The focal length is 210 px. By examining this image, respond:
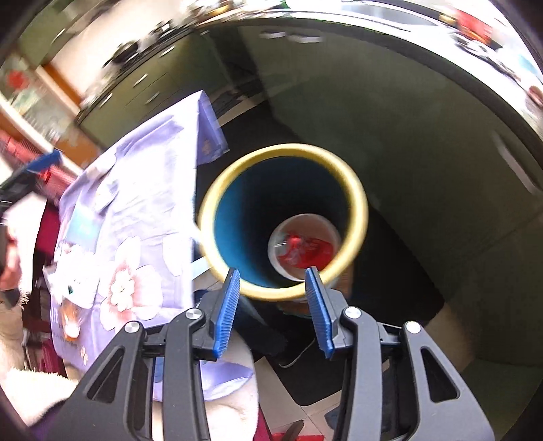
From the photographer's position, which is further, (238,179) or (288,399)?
(288,399)

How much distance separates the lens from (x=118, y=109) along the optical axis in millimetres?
1241

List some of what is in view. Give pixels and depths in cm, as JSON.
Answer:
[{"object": "red can", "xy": [305, 251], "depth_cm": 39.7}]

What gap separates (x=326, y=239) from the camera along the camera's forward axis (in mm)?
394

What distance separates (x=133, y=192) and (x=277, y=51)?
2.371 ft

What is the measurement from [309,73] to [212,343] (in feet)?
2.509

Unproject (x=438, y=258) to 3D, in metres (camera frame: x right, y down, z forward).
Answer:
(0.570, 0.117, 0.532)

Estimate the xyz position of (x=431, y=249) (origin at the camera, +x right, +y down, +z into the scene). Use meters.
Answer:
(0.549, 0.086, 0.552)

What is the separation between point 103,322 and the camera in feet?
0.778

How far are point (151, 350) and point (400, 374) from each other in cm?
9.4

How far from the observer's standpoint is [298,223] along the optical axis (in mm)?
415

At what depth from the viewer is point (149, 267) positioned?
248 mm

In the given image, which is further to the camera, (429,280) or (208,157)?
(429,280)

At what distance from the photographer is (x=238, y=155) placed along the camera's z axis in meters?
1.235

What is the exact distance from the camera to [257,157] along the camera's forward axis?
0.327 m

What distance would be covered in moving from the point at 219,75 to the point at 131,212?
71.30 inches

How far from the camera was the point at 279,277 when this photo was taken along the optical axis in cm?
38.4

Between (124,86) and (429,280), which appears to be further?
(124,86)
